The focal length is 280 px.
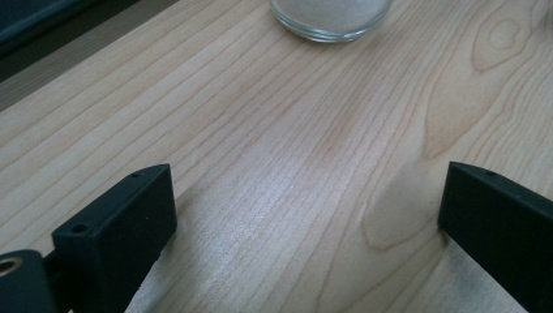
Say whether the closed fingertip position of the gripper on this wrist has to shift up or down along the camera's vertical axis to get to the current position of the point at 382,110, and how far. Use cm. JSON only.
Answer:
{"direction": "up", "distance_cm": 3.3}

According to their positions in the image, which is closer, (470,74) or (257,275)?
(257,275)

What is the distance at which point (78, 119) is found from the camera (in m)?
0.15

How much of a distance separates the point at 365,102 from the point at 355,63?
29 millimetres

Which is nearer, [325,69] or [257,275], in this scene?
[257,275]

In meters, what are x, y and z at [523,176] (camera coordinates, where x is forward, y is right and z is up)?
(0.132, 0.116, -0.009)

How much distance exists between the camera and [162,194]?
8.4 centimetres

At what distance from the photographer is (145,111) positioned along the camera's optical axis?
150 millimetres

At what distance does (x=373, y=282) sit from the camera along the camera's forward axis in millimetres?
115

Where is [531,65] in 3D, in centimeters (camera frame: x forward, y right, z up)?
(16.7, 15.1, 5.4)

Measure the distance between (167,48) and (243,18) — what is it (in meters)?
0.05

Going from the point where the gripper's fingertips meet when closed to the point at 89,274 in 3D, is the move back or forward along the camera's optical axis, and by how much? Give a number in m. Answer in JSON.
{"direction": "back", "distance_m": 0.056}

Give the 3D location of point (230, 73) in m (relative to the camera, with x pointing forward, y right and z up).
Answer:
(0.163, -0.027, 0.048)

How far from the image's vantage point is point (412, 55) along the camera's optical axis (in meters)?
0.17

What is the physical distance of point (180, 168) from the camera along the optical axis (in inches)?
5.36

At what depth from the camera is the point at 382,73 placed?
0.16 meters

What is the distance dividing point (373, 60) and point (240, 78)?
8.0 cm

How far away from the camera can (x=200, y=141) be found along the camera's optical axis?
0.14 meters

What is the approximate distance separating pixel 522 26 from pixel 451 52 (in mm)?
56

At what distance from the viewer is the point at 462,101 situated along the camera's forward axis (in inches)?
6.13

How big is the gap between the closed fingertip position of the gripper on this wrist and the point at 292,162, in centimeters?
2.6

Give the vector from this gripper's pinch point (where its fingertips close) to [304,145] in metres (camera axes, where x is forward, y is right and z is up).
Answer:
(0.029, 0.004, 0.013)

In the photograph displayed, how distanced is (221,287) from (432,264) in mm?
88

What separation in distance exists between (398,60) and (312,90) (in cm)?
5.8
